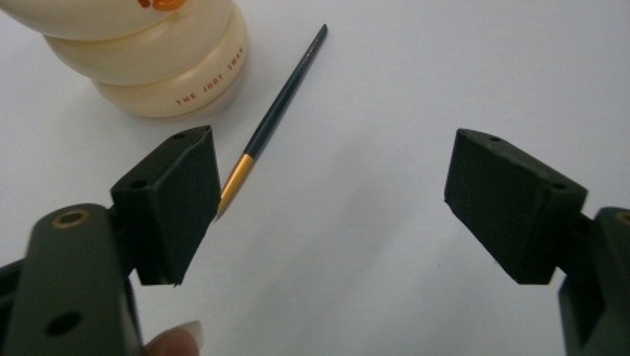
<question>Could you work out the distance between the paintbrush seen at 274,117 and pixel 296,333 in mm? Roughly is fine.</question>
<answer>121 millimetres.</answer>
<question>Which is further off, the pot seen at 147,67 or pixel 236,60?</question>
<answer>Pixel 236,60.</answer>
<question>How far does the pot seen at 147,67 sit from pixel 390,45 in mm? Roughly is fine.</question>
<answer>148 millimetres.</answer>
<question>Tell me how far it is between pixel 297,60 and pixel 51,101. (in mm) Roughly is fine.</question>
<answer>175 millimetres.</answer>
<question>In this picture, how far from the camera is the paintbrush seen at 274,117 in mm? Roughly is fine.</question>
<answer>197 millimetres.</answer>
